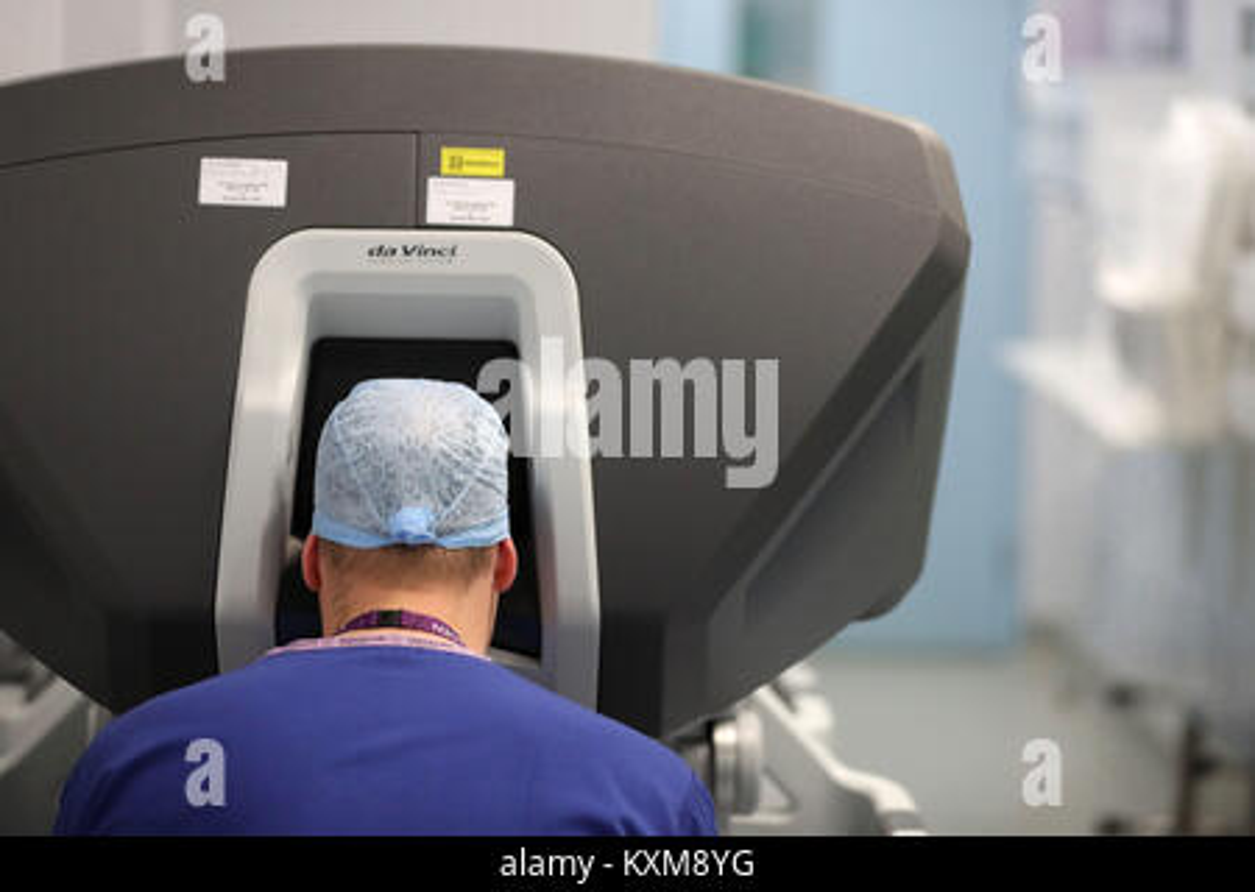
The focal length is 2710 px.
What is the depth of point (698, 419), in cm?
258.2
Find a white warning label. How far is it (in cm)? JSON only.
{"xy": [469, 202], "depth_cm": 262.1}
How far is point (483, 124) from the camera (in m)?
2.631
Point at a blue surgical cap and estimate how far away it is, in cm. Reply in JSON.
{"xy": [411, 469], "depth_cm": 246.2}
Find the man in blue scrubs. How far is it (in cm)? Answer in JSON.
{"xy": [386, 675], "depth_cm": 235.0}
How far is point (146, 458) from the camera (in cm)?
257.8
